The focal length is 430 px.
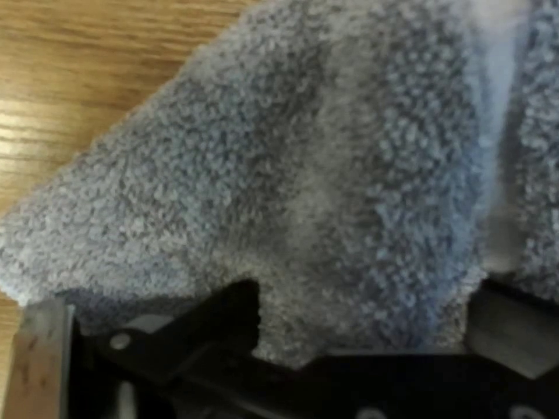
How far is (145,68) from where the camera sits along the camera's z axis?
0.109 metres

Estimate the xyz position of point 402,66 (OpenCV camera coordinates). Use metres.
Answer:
(0.029, -0.034, 0.102)

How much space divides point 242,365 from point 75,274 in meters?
0.067

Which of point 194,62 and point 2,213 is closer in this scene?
point 194,62

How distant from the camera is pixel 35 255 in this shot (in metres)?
0.124

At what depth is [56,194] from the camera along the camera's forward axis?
12.0 centimetres

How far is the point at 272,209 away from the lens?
124 millimetres

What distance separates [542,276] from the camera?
0.120 metres

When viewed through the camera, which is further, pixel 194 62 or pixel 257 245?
pixel 257 245

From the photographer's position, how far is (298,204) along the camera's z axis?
12.0cm

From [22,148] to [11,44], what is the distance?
0.028 m

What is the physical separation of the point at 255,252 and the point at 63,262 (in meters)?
0.056

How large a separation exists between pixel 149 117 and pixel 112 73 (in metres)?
0.014

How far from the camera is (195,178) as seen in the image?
0.116 metres

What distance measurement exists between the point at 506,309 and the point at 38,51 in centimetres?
14.1

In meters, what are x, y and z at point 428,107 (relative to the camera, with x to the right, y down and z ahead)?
(0.036, -0.025, 0.104)

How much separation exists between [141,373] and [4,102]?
8.4cm

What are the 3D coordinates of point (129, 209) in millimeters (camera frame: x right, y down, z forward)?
(-42, 0, 119)

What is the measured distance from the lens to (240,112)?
11.0 cm

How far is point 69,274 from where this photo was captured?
12.4 centimetres
